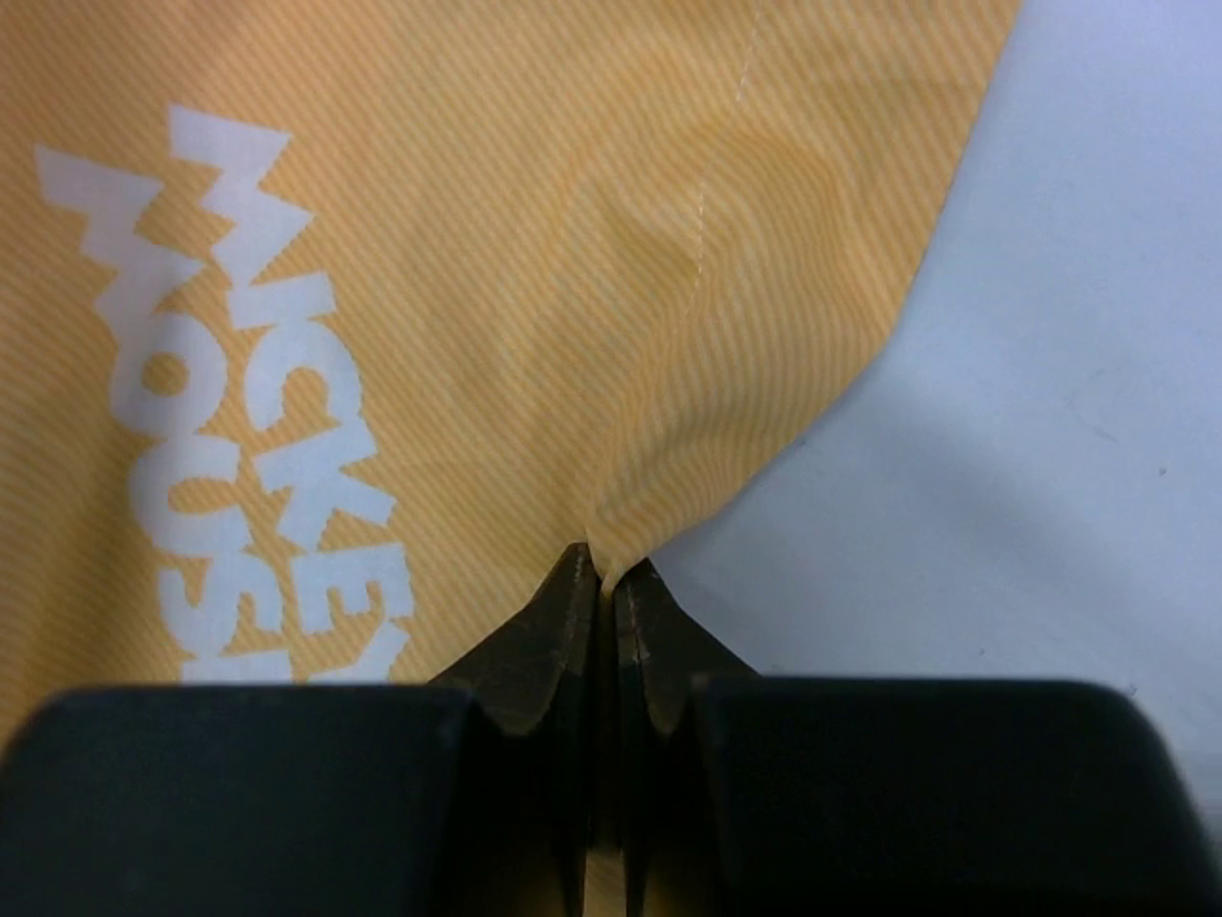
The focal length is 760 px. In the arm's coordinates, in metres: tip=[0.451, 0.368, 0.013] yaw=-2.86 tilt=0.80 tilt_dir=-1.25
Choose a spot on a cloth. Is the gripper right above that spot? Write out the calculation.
Cloth: at (480, 287)
Going straight down, the gripper lands at: (604, 560)
Error right in the image ~ -0.022 m
Error up in the image ~ 0.052 m
Image right, in the arm's axes = (cos(yaw), sin(yaw)) = (cos(-2.86), sin(-2.86)) = (-0.961, -0.278)
Image up, in the arm's axes = (-sin(yaw), cos(yaw)) = (0.278, -0.961)
Move = error right * image right + error up * image up = -0.022 * (-0.961, -0.278) + 0.052 * (0.278, -0.961) = (0.036, -0.044) m
Target = tip + move = (0.451, 0.368) + (0.036, -0.044) = (0.487, 0.324) m
Length of the move = sqrt(0.036**2 + (-0.044)**2) = 0.057 m
Lined up (within 0.02 m)? 0.057 >= 0.02, so no
